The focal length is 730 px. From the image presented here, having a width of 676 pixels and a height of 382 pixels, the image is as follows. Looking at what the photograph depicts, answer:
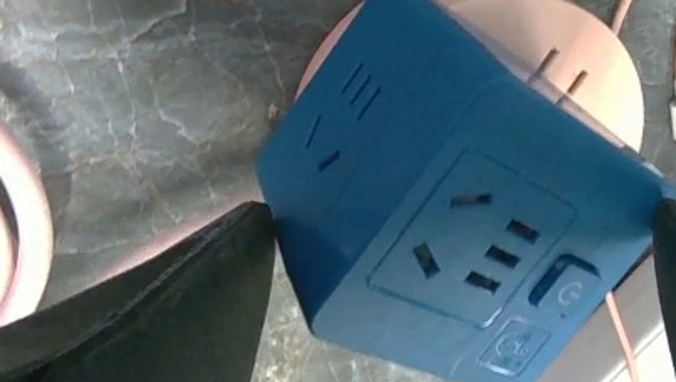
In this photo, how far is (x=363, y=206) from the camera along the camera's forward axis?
133 millimetres

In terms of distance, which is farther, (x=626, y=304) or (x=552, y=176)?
(x=626, y=304)

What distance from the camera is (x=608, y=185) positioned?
13.2 cm

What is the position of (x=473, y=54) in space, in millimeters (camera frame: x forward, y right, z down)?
(125, 24, -24)

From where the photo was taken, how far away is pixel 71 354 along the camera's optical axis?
8.4 centimetres

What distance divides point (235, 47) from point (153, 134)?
0.104 ft

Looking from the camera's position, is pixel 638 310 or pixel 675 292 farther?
pixel 638 310

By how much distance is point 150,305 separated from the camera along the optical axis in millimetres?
100

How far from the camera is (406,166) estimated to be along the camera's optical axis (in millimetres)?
127

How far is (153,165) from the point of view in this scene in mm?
206

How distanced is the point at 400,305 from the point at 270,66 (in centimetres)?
8.8

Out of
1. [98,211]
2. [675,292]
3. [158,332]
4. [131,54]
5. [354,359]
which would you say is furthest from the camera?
[354,359]

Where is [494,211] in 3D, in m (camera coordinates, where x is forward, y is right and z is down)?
(0.130, 0.029, 0.004)

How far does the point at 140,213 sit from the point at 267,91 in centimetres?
4.9

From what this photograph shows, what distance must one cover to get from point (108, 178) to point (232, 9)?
0.185 feet

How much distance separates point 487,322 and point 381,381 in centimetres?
13.8

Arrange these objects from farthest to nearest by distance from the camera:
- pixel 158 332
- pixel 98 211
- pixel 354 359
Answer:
1. pixel 354 359
2. pixel 98 211
3. pixel 158 332

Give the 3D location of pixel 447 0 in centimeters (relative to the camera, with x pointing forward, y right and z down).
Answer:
(17.0, 2.6, -4.6)

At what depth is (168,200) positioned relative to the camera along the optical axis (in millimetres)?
213

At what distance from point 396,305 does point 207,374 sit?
3.6 centimetres

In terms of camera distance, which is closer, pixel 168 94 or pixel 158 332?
pixel 158 332

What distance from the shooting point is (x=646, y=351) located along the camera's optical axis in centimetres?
26.1

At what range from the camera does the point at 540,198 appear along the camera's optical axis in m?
0.131
